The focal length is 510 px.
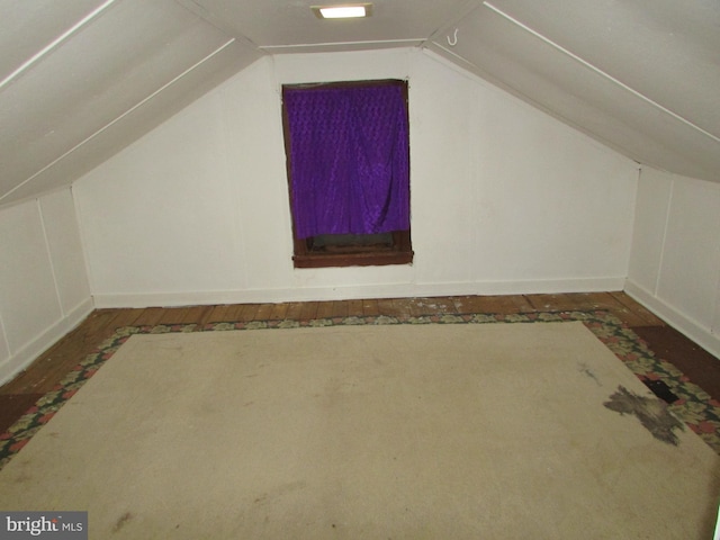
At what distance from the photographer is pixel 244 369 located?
303 centimetres

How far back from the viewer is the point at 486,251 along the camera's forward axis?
398cm

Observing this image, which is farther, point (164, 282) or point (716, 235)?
point (164, 282)

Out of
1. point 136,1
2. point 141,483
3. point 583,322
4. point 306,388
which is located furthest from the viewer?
point 583,322

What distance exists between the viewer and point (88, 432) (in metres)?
2.49

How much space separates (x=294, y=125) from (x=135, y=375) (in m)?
2.00

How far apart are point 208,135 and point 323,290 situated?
1.45 metres

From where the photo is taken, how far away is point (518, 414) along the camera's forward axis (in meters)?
2.51

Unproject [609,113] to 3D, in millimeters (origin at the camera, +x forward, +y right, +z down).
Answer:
(2736, 1331, -838)

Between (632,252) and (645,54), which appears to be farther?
(632,252)

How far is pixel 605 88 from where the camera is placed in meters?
2.32

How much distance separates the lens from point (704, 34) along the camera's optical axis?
1373mm

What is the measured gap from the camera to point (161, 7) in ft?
5.99

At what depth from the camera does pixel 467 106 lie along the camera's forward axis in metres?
3.69

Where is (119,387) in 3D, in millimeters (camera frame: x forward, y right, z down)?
(2891, -1355, 663)

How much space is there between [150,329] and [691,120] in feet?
11.2

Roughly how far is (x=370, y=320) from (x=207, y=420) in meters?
1.43

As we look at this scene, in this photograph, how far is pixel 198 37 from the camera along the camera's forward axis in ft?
7.78

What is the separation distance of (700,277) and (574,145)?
1.25 m

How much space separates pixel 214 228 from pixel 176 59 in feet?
5.40

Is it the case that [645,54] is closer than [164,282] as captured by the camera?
Yes

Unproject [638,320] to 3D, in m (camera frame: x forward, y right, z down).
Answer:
(3.47, 1.89, 0.34)

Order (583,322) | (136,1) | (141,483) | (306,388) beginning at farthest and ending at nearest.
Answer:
(583,322) → (306,388) → (141,483) → (136,1)
